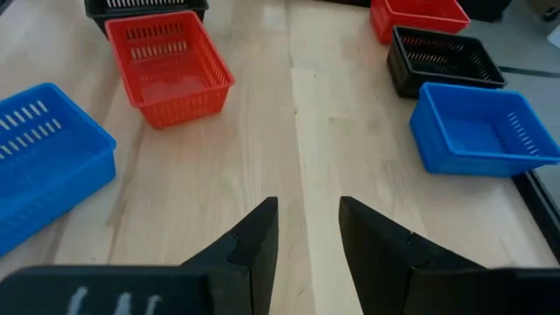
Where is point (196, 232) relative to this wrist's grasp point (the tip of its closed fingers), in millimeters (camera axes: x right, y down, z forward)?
(-96, 54, 170)

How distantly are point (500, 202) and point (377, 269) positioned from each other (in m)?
0.383

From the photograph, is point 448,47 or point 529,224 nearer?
point 529,224

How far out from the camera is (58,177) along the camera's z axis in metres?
0.284

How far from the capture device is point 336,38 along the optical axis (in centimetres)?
49.6

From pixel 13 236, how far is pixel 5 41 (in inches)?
11.68

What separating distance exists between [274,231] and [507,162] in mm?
365

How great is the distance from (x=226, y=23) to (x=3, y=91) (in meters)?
0.309

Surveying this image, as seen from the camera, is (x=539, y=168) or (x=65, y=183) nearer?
(x=65, y=183)

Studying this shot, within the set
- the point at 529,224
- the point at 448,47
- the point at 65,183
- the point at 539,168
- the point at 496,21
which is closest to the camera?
the point at 65,183

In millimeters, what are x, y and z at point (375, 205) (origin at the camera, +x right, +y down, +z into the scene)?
(108, 54, 329)

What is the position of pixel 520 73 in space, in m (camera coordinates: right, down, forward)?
(1.735, -0.621, 2.048)

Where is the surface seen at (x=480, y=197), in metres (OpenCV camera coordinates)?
(0.253, 0.049, 0.359)

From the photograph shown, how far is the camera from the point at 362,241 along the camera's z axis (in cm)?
8.2

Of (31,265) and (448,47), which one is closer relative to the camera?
(31,265)

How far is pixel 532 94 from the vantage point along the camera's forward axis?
1928 millimetres

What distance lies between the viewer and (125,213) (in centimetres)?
27.7

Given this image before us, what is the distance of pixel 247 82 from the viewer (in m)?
0.402

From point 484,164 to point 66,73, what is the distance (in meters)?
0.532

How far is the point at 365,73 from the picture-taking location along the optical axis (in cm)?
45.7

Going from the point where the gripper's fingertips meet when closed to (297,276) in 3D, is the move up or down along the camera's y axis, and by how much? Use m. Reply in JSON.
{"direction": "down", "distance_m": 0.095}

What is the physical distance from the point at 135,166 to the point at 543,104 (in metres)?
2.509

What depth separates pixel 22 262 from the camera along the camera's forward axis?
24.1 cm

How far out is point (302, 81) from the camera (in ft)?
1.385

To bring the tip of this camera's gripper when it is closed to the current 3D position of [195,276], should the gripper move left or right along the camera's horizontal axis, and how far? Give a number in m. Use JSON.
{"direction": "left", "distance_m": 0.021}

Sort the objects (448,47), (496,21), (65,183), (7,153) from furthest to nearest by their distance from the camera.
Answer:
(496,21) → (448,47) → (7,153) → (65,183)

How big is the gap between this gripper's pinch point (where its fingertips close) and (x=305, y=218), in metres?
0.203
